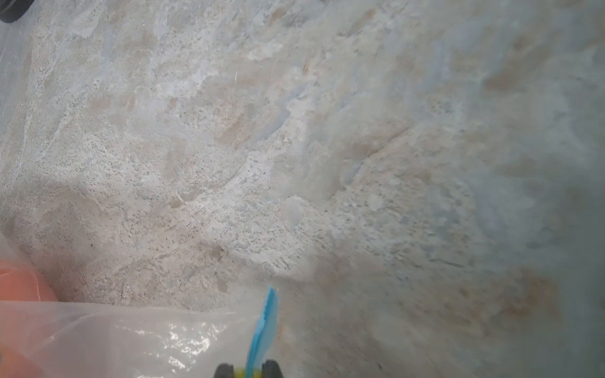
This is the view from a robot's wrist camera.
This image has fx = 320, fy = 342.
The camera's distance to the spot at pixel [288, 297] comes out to 13.0 cm.
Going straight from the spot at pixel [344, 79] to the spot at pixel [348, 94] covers 0.6 cm.
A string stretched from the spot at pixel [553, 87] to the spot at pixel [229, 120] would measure 11.7 cm.
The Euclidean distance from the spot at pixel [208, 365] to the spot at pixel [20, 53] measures 31.6 cm.
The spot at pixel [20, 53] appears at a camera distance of 26.0 cm.
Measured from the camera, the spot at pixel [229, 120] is 15.4 cm away.
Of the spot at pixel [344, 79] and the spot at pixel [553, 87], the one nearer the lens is the spot at pixel [553, 87].
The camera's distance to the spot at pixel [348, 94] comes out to 13.3 cm.
